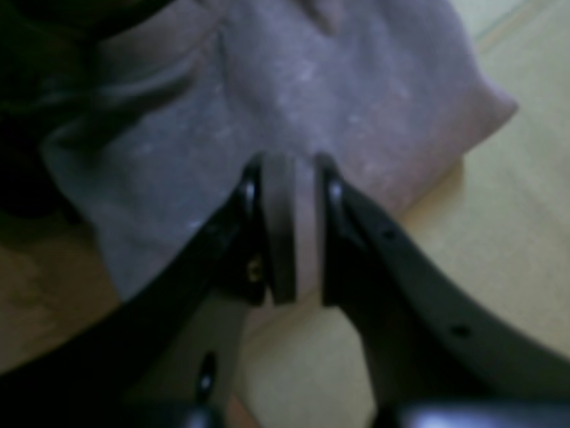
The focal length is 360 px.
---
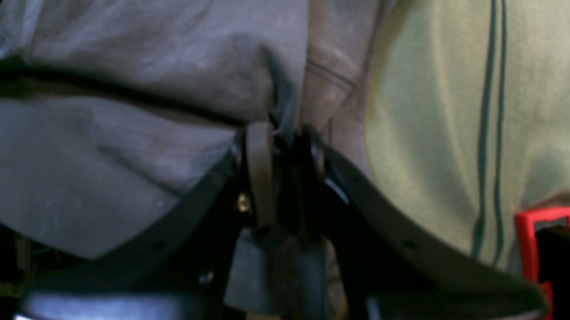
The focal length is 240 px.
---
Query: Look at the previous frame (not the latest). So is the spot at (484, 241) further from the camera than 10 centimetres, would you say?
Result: Yes.
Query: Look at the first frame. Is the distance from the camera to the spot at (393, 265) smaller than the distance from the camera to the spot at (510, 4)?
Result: Yes.
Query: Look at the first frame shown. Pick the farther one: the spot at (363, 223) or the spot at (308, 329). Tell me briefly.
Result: the spot at (308, 329)
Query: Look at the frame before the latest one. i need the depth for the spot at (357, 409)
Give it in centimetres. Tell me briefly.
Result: It's roughly 19.0 centimetres from the lens.
